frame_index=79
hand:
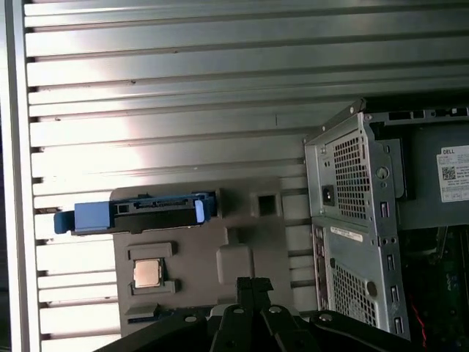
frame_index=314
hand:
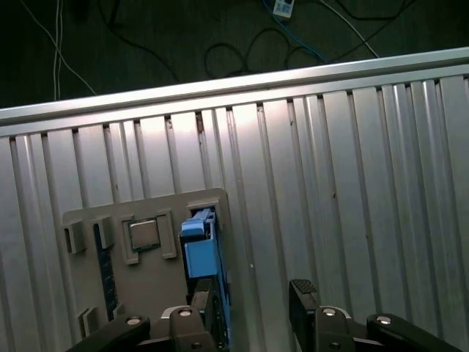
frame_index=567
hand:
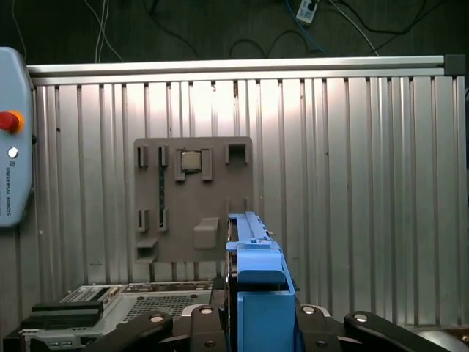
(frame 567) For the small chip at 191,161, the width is 34 mm.
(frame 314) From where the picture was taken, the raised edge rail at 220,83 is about 374 mm away.
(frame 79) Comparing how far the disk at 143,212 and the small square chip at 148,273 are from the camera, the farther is the small square chip.
